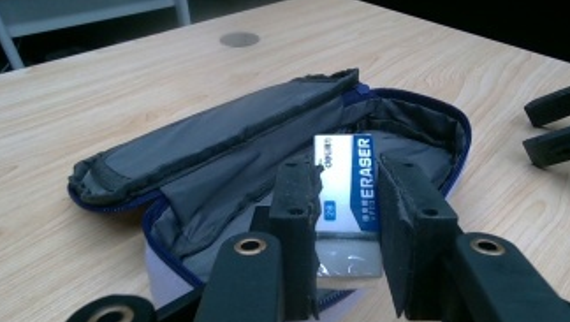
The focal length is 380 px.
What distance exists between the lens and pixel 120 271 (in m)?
0.219

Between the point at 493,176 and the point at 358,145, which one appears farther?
the point at 493,176

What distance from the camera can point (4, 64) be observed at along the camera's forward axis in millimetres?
1683

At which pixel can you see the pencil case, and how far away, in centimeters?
(243, 161), 25.2 centimeters

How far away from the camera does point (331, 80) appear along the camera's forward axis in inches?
11.91

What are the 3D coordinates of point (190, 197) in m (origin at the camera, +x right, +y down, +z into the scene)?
(-0.055, 0.022, 0.230)

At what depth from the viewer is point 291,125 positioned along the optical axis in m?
0.270

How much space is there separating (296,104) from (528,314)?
0.227m

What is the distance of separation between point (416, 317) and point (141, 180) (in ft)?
0.567

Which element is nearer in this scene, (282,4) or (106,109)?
(106,109)

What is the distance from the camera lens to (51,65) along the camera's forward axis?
43.0 centimetres

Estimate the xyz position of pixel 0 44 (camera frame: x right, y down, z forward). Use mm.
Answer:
(-1145, -470, 1611)

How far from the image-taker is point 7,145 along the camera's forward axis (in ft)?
1.032

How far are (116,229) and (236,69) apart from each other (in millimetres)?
232

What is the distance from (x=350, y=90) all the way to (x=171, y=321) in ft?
0.845

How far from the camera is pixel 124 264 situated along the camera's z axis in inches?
8.76

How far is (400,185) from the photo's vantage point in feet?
0.283

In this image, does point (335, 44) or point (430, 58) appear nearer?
point (430, 58)
